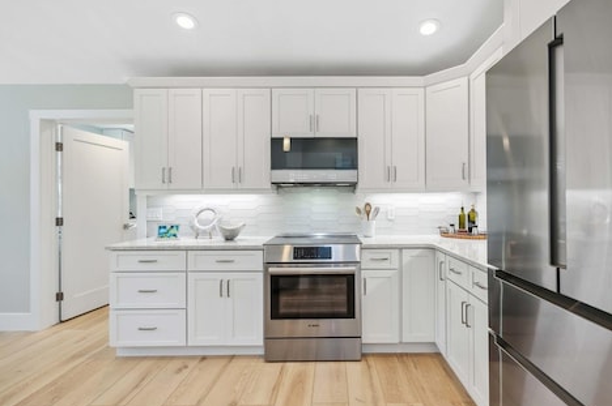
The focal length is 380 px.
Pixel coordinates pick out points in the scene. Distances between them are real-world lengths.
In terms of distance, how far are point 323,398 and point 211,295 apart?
1246 mm

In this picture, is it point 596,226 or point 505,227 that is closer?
point 596,226

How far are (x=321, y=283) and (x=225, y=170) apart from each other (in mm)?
1330

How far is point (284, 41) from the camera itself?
3221 mm

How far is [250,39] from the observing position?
323 cm

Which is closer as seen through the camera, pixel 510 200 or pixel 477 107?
pixel 510 200

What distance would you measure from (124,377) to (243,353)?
851mm

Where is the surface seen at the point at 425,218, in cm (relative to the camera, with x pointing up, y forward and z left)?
(-15, 360, -118)

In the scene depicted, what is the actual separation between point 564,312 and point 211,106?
3132 mm

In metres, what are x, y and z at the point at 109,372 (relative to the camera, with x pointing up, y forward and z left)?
(-1.25, 2.92, 1.44)

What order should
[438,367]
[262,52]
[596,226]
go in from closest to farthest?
1. [596,226]
2. [438,367]
3. [262,52]

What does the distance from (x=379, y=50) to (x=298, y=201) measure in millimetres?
1571

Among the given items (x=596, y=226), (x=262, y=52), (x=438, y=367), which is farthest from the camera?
(x=262, y=52)

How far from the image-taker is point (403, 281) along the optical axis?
3.01 metres

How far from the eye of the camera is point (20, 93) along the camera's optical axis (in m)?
3.91

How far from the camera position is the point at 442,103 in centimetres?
317

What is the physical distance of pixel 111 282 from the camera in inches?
124

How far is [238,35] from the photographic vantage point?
3196mm

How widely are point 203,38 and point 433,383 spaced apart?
10.5 ft

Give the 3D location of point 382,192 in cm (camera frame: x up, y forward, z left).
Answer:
(10, 338, -70)

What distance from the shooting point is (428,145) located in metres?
3.29

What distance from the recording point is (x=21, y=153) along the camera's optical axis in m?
3.93

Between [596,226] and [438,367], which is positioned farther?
[438,367]
